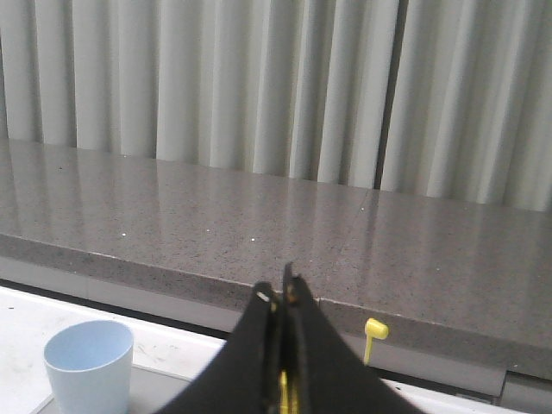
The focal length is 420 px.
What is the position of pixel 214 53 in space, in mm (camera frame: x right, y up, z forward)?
(-163, 397, 1174)

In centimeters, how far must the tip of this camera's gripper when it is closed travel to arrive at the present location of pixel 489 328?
48.1

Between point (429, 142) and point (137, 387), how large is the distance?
900 millimetres

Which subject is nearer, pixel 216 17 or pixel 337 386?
pixel 337 386

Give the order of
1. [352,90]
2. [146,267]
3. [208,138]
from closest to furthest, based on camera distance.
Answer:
[146,267]
[352,90]
[208,138]

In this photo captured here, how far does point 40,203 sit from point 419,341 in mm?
716

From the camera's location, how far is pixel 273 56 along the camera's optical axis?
3.722 ft

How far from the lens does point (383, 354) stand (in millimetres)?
549

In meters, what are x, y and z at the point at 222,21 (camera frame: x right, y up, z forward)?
(-0.138, 0.469, 1.145)

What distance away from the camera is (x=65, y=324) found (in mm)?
620

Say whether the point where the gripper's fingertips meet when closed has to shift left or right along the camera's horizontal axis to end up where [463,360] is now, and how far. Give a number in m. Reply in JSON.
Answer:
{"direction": "right", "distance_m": 0.228}

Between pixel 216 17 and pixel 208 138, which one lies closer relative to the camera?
pixel 216 17

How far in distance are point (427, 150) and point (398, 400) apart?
1108 mm

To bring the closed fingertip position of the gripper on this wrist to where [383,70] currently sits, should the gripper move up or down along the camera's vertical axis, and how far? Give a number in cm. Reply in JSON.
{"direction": "up", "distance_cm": 34.5}

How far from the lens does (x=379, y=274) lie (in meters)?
0.623

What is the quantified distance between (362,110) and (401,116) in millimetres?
98

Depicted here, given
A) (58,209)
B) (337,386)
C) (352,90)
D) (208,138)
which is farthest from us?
(208,138)

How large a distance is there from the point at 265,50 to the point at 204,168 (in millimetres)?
358

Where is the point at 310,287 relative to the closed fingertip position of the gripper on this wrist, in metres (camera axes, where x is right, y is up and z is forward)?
(0.048, -0.090, 0.456)

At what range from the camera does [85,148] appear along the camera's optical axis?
1389mm

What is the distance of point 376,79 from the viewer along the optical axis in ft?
3.496

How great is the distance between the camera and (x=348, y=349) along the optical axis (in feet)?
0.263

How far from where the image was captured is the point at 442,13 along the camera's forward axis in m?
1.016

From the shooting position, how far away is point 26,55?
1380 mm

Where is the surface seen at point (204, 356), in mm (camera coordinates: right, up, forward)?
(-91, -212, 569)

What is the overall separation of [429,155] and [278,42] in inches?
19.36
